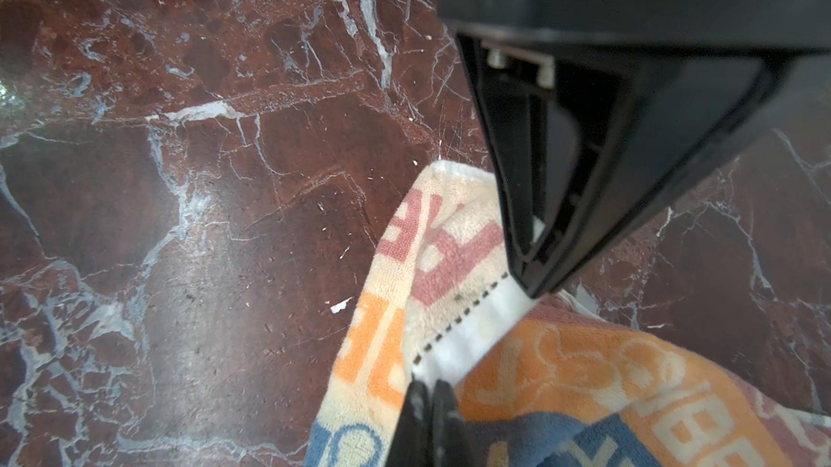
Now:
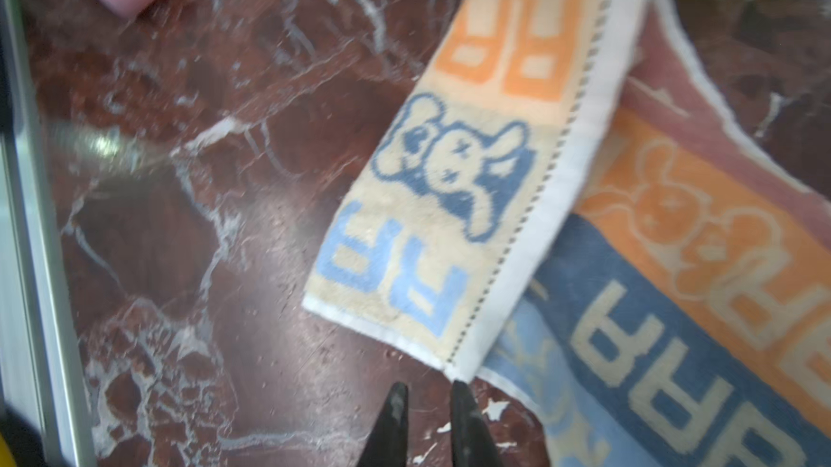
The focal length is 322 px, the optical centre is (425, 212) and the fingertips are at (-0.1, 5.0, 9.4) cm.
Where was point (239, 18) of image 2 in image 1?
[256, 17]
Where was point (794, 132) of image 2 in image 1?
[680, 238]
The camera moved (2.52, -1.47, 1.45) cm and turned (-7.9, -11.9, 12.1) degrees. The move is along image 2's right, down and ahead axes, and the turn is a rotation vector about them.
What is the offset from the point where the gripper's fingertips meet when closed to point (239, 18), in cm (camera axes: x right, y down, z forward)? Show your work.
Same point in image 1: (256, 17)
Lens distortion: small, but non-square pixels can throw off triangulation
Depth ≈ 21.3 cm
Right of the camera ≈ -12.3 cm
Down from the camera ≈ -12.1 cm
Offset = (right, down, depth) - fingertips = (-12.3, -12.1, 21.3) - (-0.1, 5.0, 9.4) = (-12.2, -17.1, 11.9) cm
Would the fingertips close on that exact spot? no
